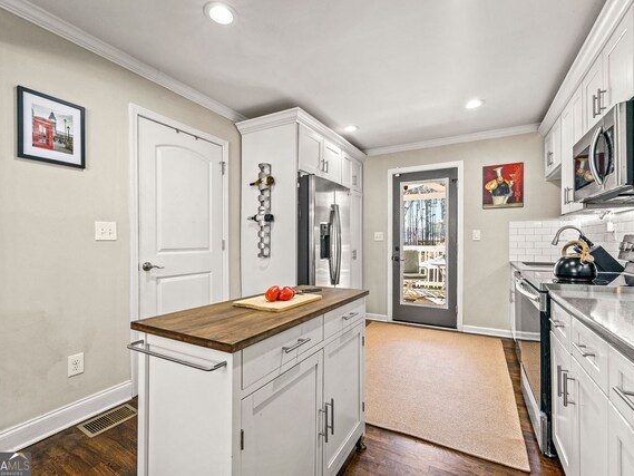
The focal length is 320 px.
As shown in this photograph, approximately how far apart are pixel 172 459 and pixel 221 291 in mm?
2040

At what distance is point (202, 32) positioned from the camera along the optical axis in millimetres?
2024

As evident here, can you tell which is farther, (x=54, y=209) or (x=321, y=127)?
(x=321, y=127)

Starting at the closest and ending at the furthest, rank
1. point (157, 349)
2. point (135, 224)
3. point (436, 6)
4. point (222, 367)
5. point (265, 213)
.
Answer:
1. point (222, 367)
2. point (157, 349)
3. point (436, 6)
4. point (135, 224)
5. point (265, 213)

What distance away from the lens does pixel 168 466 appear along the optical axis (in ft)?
3.61

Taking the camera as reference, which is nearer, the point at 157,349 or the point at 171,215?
the point at 157,349

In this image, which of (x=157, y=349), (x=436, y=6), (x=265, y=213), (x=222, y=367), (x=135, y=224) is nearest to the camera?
(x=222, y=367)

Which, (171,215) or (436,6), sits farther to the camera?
(171,215)

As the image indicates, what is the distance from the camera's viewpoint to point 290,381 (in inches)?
46.8

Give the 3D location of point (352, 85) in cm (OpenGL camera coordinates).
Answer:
(30, 129, -272)

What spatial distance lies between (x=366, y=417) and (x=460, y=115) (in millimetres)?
2980

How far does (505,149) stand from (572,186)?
1.42m

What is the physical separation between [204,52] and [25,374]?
2.25 meters

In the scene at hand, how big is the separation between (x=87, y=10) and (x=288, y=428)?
2.42m

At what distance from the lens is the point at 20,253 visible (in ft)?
5.83

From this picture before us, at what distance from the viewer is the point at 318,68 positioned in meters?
2.46

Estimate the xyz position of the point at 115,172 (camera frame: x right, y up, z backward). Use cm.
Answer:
(-139, 45, -222)

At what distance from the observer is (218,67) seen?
2.43m

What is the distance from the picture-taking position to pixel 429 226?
422 centimetres

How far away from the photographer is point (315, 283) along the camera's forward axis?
10.1ft

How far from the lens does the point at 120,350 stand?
2.25m

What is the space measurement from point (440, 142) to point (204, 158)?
2.89 m

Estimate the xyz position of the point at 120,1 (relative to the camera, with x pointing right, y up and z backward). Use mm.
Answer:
(-1074, 1295, -1768)
